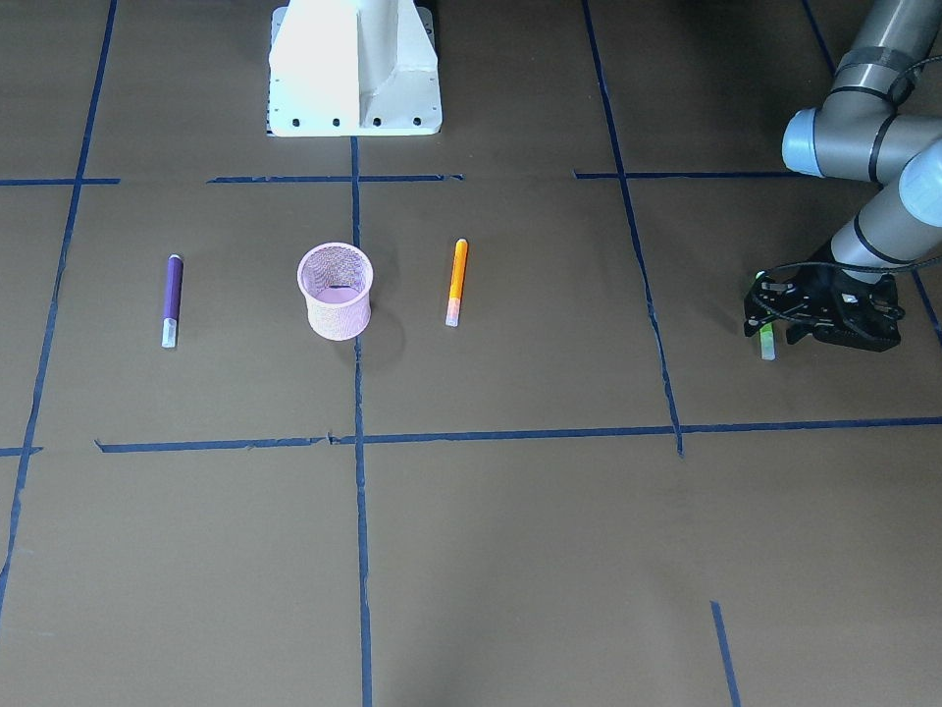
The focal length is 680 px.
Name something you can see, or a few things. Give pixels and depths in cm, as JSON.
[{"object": "orange highlighter pen", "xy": [460, 251], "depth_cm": 94.5}, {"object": "green highlighter pen", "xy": [767, 336], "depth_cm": 91.6}, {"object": "pink mesh pen holder", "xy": [335, 278], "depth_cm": 91.1}]
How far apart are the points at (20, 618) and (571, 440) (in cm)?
66.2
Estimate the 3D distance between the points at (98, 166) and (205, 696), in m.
0.73
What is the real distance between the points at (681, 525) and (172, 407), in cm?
63.6
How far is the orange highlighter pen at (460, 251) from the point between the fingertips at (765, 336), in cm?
42.6
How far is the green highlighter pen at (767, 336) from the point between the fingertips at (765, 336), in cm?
0.8
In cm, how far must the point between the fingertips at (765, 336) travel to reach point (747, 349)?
2.9
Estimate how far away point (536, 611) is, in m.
0.76
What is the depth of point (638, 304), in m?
0.93
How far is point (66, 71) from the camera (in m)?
1.06
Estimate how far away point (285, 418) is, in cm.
84.4
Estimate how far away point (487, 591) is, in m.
0.77
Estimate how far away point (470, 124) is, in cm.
105.3
